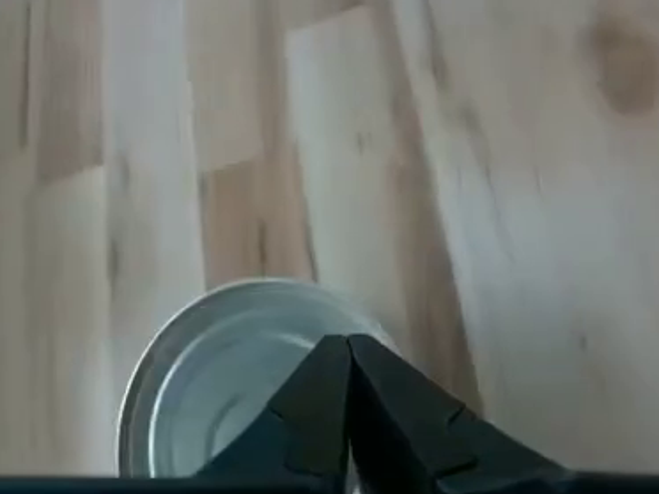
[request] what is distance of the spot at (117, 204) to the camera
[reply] 0.234 m.
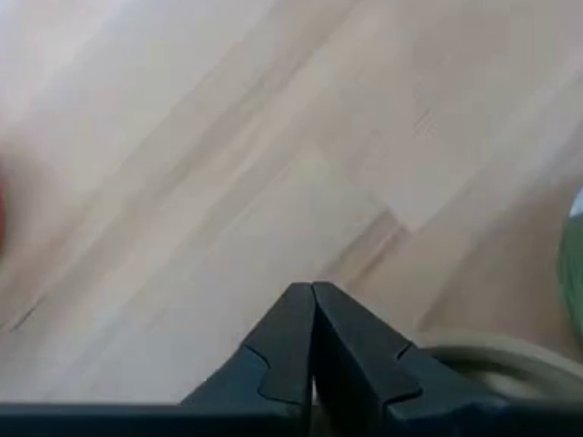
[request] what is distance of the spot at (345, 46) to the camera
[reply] 0.162 m.
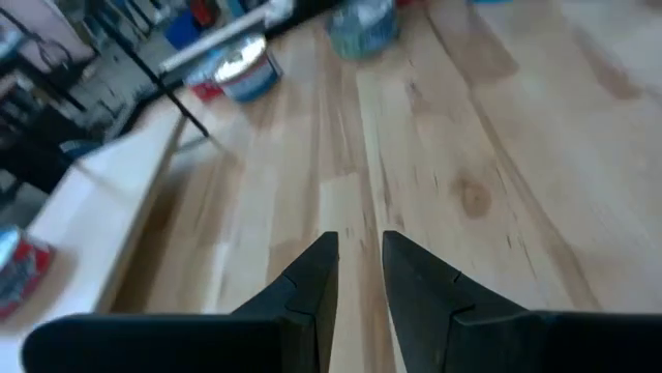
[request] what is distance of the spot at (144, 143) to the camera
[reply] 0.392 m.
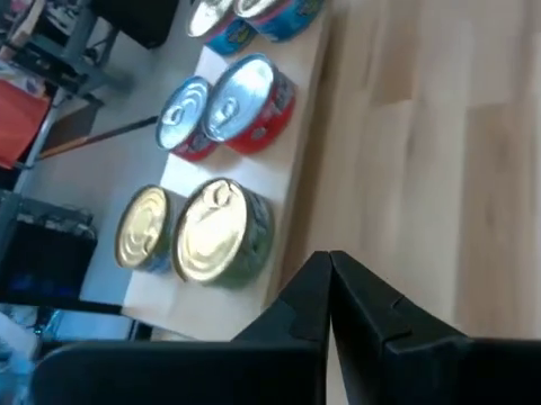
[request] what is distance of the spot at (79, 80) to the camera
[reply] 3.285 m.
